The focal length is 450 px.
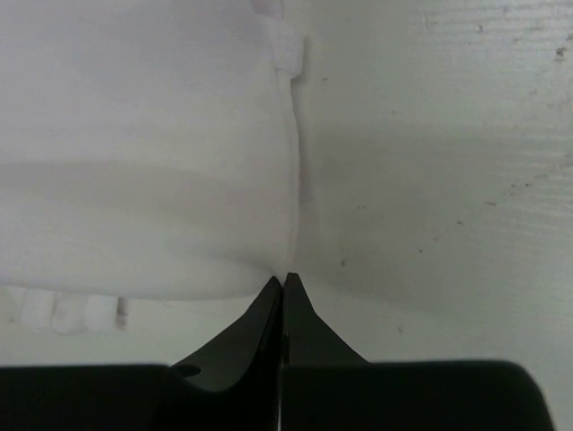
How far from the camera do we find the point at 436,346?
6.47 inches

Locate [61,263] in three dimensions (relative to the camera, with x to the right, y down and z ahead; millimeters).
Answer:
(-107, 23, 214)

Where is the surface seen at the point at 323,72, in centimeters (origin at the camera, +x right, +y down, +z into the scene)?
(1.3, -5.0, 15.8)

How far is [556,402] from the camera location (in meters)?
0.152

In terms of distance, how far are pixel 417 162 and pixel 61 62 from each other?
0.150 metres

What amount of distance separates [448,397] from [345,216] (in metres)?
0.137

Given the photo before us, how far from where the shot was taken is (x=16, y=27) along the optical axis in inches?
7.60

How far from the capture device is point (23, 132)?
0.204 metres

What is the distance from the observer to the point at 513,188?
0.142m

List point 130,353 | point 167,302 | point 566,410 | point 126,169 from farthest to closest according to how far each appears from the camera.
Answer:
1. point 130,353
2. point 167,302
3. point 126,169
4. point 566,410

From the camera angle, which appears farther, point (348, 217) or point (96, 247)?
point (96, 247)

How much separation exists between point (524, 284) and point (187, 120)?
0.136m

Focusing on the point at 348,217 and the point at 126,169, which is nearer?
the point at 348,217

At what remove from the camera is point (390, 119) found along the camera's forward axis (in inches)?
6.01

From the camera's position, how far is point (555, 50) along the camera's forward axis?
5.09 inches

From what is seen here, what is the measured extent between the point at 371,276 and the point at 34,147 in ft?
0.525

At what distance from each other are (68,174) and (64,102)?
31 mm

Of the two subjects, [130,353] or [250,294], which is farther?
[130,353]

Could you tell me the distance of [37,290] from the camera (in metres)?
0.234

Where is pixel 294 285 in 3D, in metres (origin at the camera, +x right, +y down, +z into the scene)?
(0.002, 0.021, 0.134)

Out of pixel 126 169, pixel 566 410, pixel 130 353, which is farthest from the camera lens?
pixel 130 353

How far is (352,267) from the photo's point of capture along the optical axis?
0.560ft

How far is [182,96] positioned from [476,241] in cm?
12.0
